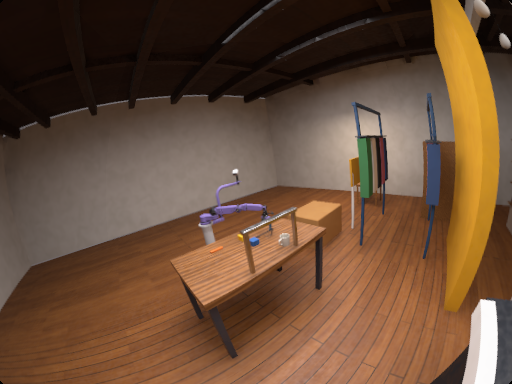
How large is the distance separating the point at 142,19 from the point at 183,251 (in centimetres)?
416.7

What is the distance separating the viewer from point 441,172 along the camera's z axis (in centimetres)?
247.9

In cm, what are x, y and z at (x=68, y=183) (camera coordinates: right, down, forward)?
(-534.1, -24.2, 358.6)

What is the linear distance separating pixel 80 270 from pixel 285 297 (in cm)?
433.6

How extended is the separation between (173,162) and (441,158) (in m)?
7.064

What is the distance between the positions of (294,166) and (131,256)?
645.8cm

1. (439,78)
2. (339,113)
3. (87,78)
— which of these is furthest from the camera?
(339,113)

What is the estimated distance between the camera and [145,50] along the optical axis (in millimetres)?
2121

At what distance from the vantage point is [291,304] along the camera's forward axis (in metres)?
1.886

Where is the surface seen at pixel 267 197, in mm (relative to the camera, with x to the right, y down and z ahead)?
(409, 196, 6799)

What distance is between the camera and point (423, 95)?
127.90 inches

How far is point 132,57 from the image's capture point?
240.1 cm

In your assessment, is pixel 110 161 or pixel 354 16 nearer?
pixel 354 16

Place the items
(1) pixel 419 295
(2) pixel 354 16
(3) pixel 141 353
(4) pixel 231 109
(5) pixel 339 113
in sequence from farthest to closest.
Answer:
(4) pixel 231 109 > (5) pixel 339 113 > (2) pixel 354 16 > (1) pixel 419 295 > (3) pixel 141 353

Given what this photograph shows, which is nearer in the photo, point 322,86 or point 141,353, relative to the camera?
point 141,353

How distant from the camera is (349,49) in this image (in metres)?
3.370

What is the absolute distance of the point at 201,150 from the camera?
6312 millimetres

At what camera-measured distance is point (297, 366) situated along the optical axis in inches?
43.27

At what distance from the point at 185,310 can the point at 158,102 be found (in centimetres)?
585.2

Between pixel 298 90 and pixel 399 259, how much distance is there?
21.148 feet

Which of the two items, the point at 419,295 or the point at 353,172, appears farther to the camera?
the point at 353,172

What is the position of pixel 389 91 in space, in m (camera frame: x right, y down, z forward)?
(3.799, -2.860, 3.991)

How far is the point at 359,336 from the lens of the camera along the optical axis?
1.228 metres
